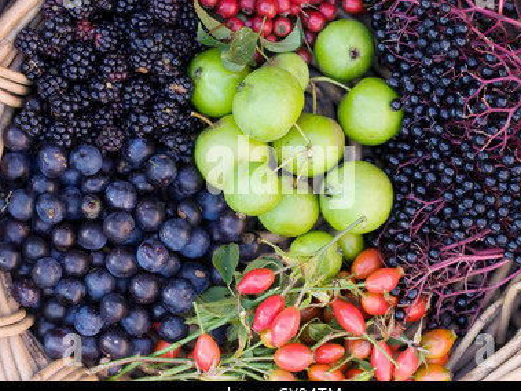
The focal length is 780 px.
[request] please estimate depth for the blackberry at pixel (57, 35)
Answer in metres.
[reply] Around 0.307 m
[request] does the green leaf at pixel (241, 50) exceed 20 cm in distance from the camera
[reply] Yes
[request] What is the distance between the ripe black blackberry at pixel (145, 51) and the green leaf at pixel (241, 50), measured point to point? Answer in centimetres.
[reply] Around 3.8 cm
